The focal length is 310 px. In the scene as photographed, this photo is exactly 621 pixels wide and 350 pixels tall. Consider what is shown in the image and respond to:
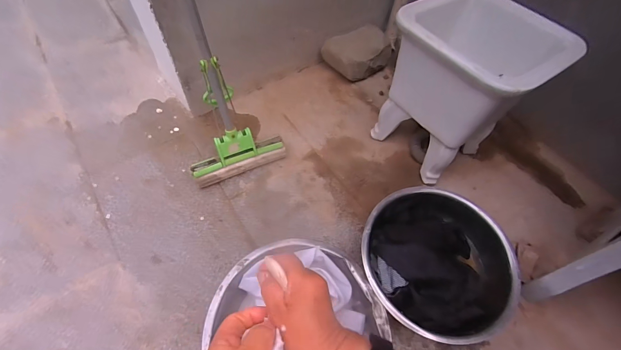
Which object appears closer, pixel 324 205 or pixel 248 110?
pixel 324 205

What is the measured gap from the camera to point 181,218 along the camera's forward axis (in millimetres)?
820

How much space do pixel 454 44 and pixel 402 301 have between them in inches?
27.35

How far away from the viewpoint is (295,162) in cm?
92.7

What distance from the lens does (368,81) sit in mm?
1120

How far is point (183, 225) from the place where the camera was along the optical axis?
81.1 centimetres

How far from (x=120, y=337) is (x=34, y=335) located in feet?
0.596

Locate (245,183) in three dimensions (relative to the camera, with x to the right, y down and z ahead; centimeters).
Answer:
(-18.8, 2.3, 89.1)

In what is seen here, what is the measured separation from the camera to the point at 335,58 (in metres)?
1.089

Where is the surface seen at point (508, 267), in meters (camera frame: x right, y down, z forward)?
(0.444, 0.208, 0.687)

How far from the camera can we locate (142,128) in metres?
0.984

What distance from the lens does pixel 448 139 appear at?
0.768 metres

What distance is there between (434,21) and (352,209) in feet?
1.832

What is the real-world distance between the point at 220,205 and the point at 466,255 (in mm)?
627

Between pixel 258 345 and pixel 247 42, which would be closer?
pixel 258 345

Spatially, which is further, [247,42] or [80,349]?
[247,42]

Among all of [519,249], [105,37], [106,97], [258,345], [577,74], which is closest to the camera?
[258,345]

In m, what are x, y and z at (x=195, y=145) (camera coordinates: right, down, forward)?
(-0.358, -0.093, 0.960)

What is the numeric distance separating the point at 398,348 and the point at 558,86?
88.8 centimetres

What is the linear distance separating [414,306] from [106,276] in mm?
703

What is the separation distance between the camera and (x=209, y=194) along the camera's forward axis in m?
0.860

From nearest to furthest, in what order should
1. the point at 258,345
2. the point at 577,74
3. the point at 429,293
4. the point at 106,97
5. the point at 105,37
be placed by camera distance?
the point at 258,345
the point at 429,293
the point at 577,74
the point at 106,97
the point at 105,37

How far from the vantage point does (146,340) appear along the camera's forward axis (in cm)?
67.0
